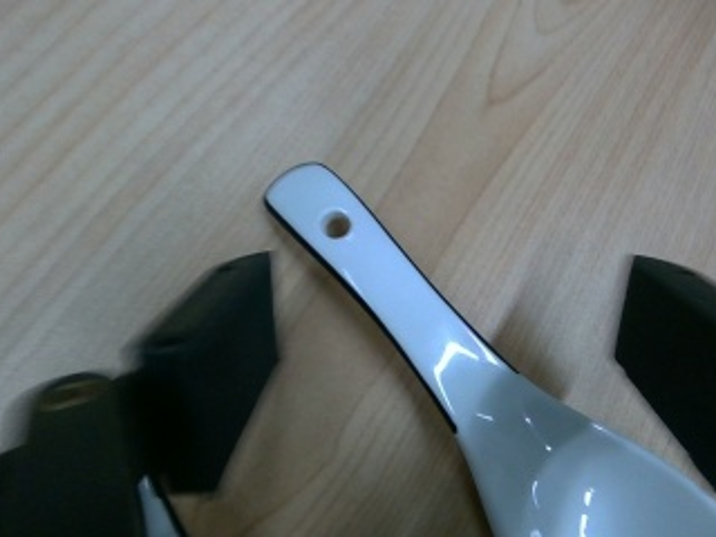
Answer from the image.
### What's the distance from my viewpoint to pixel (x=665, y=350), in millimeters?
77 mm

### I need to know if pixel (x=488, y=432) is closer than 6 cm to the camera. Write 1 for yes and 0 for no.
0

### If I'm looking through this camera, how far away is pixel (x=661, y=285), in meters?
0.078 m

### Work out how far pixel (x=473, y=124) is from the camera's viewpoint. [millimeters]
129 mm

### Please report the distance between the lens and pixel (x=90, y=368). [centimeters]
10.6 cm

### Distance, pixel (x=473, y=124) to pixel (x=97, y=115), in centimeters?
9.4 cm

